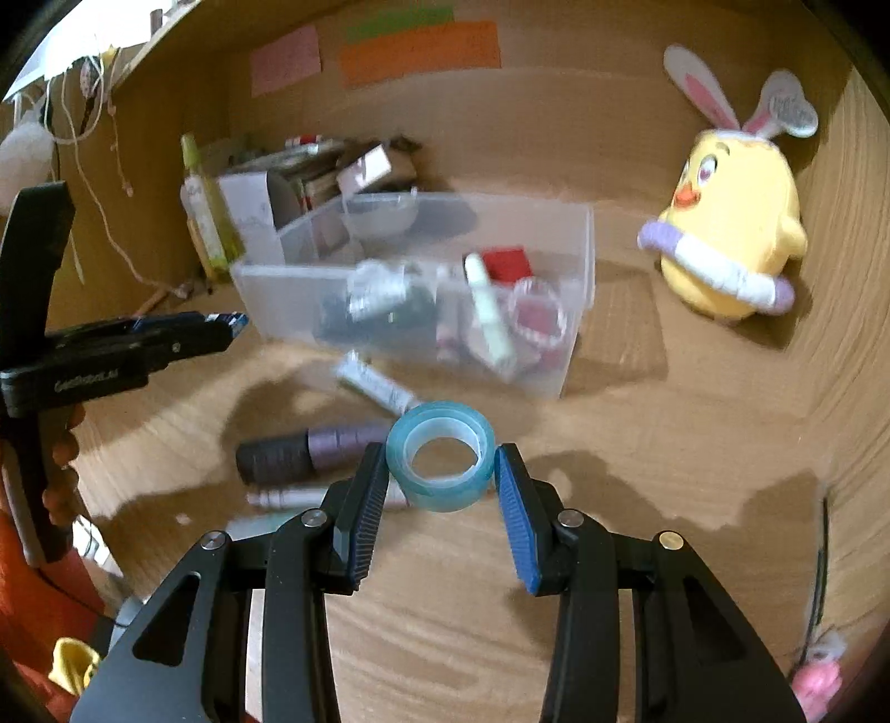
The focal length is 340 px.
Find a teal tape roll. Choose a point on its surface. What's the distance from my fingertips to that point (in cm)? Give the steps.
Where the fingertips would meet: pixel (441, 464), depth: about 12.9 cm
Teal tape roll: pixel (434, 420), depth: about 12.8 cm
Ahead = object depth - fingertip depth = 12.8 - 12.9 = -0.1 cm
Right of the fingertips: about -0.3 cm
Down from the fingertips: about -1.7 cm
Total distance = sqrt(ahead^2 + right^2 + down^2) = sqrt((-0.1)^2 + (-0.3)^2 + (-1.7)^2) = 1.7 cm
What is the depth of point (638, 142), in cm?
26.4
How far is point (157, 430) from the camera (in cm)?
21.4
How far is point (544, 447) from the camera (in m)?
0.180
